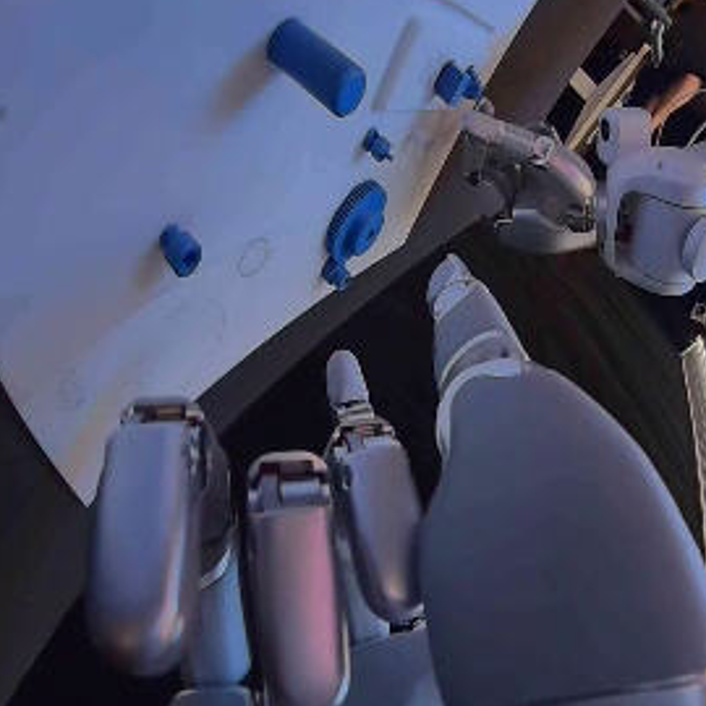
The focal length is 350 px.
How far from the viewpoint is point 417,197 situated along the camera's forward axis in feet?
1.253

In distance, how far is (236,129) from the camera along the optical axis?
0.431 ft

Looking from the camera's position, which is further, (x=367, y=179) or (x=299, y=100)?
(x=367, y=179)

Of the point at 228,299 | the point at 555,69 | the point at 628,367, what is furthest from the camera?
the point at 628,367

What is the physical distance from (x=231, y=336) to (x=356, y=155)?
13.2 centimetres

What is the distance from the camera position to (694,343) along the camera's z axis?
198.7cm

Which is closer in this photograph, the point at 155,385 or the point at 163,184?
the point at 163,184

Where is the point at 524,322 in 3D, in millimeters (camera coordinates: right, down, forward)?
(612, -101, 1177)

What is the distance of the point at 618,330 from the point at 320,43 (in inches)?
83.66

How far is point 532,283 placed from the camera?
1.354 m

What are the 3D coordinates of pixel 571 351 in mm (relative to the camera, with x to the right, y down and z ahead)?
(871, -27, 1241)

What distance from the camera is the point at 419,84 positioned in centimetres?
21.8

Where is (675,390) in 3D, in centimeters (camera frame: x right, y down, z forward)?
(216.9, 12.9, 171.5)

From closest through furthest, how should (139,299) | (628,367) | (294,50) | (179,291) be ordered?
(294,50) < (139,299) < (179,291) < (628,367)

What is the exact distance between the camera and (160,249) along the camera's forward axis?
0.449 ft

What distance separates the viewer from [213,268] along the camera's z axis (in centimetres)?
19.5

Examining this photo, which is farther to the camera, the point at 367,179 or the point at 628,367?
the point at 628,367

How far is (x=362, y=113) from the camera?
8.24 inches

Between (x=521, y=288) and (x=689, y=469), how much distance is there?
1400mm

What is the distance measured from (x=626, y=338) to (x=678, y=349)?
3.703 feet

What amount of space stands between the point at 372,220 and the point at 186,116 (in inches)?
7.33

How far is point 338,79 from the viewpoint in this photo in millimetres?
108

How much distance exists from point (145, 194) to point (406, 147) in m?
0.223
